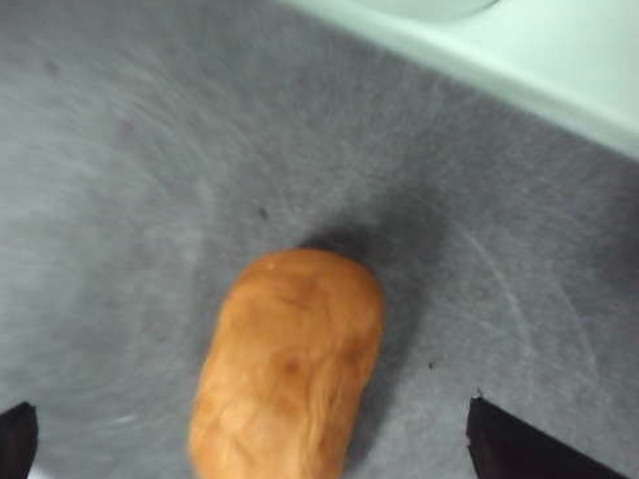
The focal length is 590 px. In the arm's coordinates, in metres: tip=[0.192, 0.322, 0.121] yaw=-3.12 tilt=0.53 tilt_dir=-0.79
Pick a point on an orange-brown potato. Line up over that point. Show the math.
Orange-brown potato: pixel (289, 384)
Spot straight below the gripper: (313, 385)
Error right in the image ≈ -0.007 m
Error up in the image ≈ 0.000 m
Image right, in the arm's axes = (cos(yaw), sin(yaw)) = (cos(-3.12), sin(-3.12)) = (-1.000, -0.022)
Image up, in the arm's axes = (-sin(yaw), cos(yaw)) = (0.022, -1.000)
Move = error right × image right + error up × image up = -0.007 × (-1.000, -0.022) + 0.000 × (0.022, -1.000) = (0.007, 0.000) m
Goal = tip + move = (0.192, 0.322) + (0.007, 0.000) = (0.199, 0.322) m
Distance to move = √(0.007² + 0.000²) = 0.007 m
Lined up already (within 0.02 m)? 0.007 < 0.02, so yes
